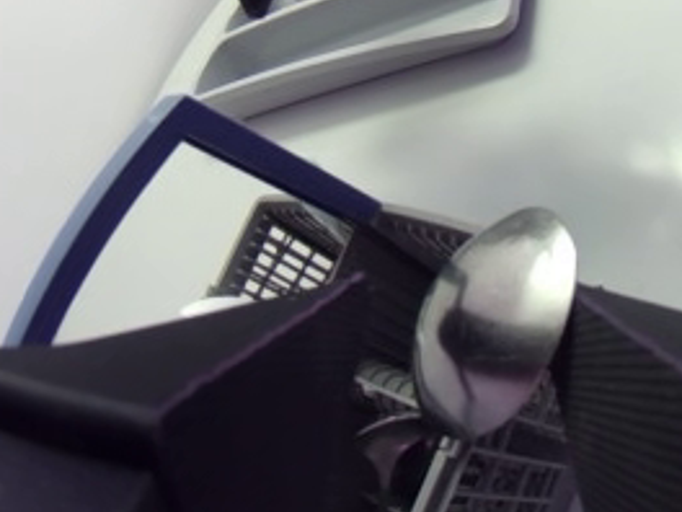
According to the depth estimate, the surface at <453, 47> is thirty-nine centimetres from the camera.
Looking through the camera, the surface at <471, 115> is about thirty-eight centimetres away.
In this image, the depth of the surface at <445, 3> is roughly forty-four centimetres.
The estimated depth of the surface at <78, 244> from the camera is fifteen centimetres.
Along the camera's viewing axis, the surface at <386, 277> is twenty-four centimetres out.
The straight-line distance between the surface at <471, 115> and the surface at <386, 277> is eighteen centimetres.
